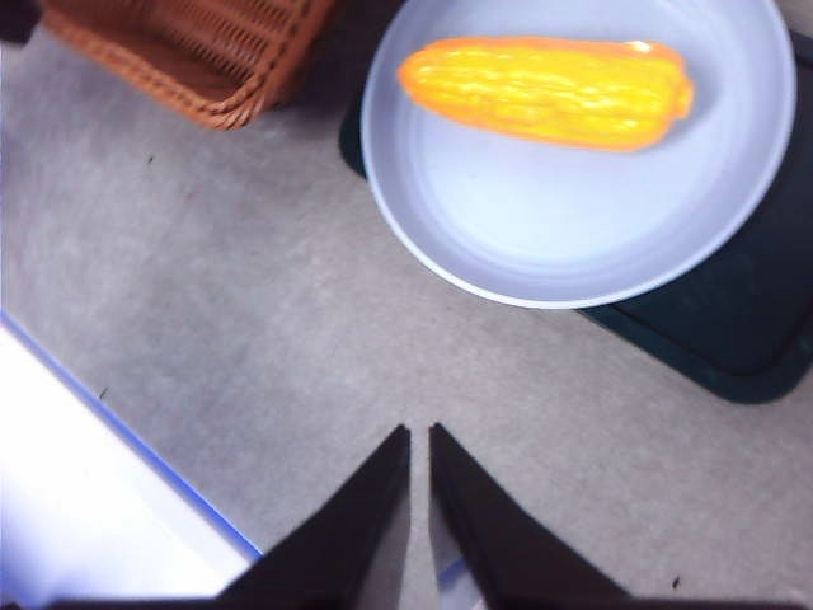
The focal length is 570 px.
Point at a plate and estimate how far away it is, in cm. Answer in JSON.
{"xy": [526, 223], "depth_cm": 29.9}
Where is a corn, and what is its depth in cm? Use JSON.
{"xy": [605, 95], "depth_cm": 24.9}
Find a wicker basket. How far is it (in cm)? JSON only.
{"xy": [219, 60], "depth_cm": 35.9}
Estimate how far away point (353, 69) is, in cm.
34.5
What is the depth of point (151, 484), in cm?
35.1
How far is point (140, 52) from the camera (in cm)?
32.9
